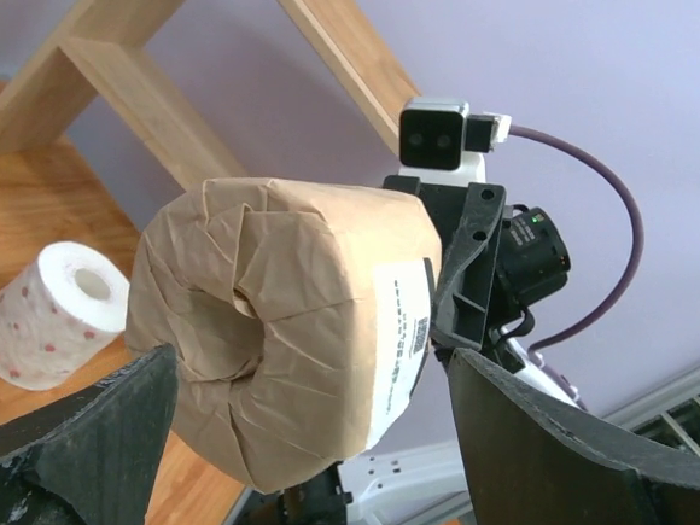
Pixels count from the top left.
Q1. Which side should I shove the white roll near (x=53, y=319) from, right or left, so it slides out of the frame across the closer side edge?
A1. right

Q2. If the camera focused exactly on the white roll near (x=53, y=319), would the tan-wrapped paper towel roll near (x=280, y=280) be blurred because it lies in front of the focus or behind the focus?
A2. in front of the focus

Q3. If the white roll near (x=53, y=319) and the tan-wrapped paper towel roll near (x=280, y=280) were packed in a box in reverse order from how the photo shows them, which side would the tan-wrapped paper towel roll near (x=280, y=280) be on, left or right?
A3. left

